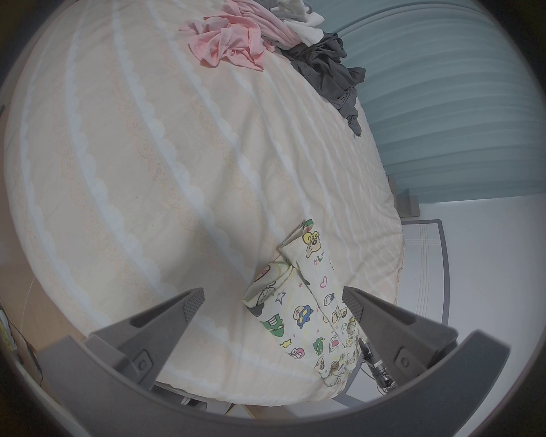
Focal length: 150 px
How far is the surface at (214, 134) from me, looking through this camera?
15.5 cm
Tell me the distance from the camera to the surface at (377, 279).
49.6 cm
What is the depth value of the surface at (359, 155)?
51.9 cm
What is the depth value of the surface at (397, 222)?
70.6 cm
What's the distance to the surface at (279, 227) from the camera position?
21.4 cm
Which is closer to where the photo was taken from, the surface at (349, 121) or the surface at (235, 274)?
the surface at (235, 274)
